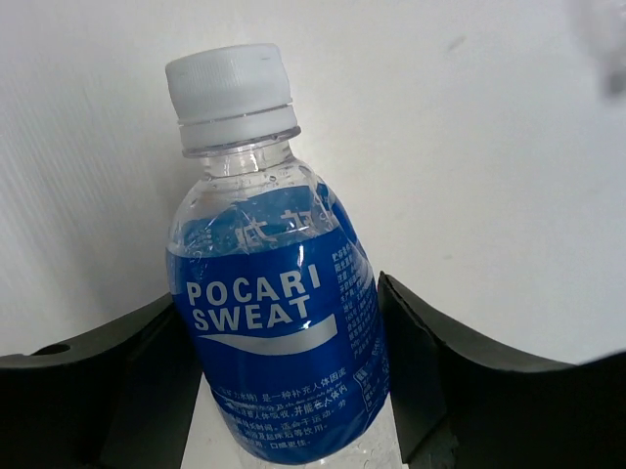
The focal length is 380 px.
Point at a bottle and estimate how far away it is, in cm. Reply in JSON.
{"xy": [272, 283], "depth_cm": 9.1}
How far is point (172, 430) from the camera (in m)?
0.104
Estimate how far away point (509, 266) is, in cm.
30.4
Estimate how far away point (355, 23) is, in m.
0.242
